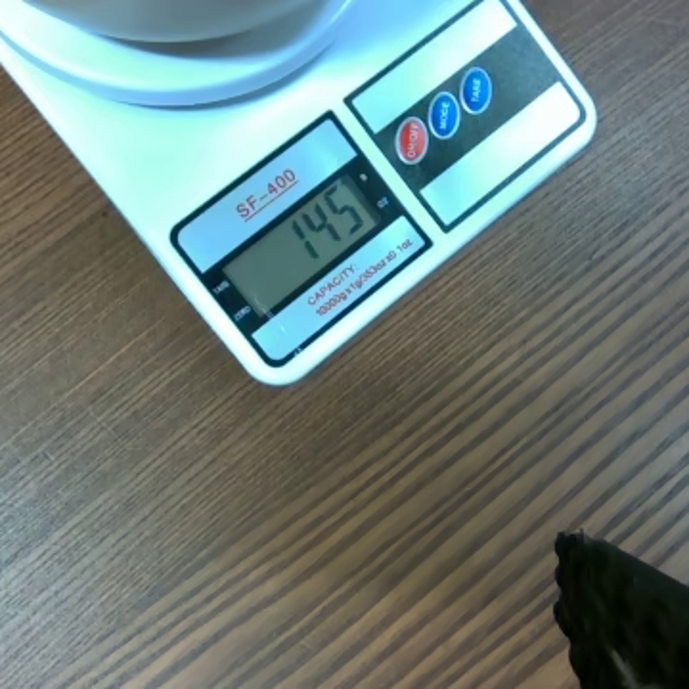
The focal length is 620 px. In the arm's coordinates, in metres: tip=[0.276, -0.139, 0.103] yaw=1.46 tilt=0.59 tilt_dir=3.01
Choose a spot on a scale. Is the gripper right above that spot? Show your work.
Scale: at (305, 150)
Spot straight below the gripper: (276, 490)
Gap right in the picture ≈ 0.008 m
Gap up in the picture ≈ 0.110 m
Picture right, in the arm's axes = (cos(yaw), sin(yaw)) = (cos(1.46), sin(1.46)) = (0.111, 0.994)
Picture up, in the arm's axes = (-sin(yaw), cos(yaw)) = (-0.994, 0.111)
Move = gap right × picture right + gap up × picture up = 0.008 × (0.111, 0.994) + 0.110 × (-0.994, 0.111) = (-0.108, 0.020) m
New position = tip + move = (0.276, -0.139) + (-0.108, 0.020) = (0.168, -0.119) m
Distance to move = √((-0.108)² + 0.020²) = 0.110 m
Lined up (within 0.02 m)? 0.110 ≥ 0.02, so no
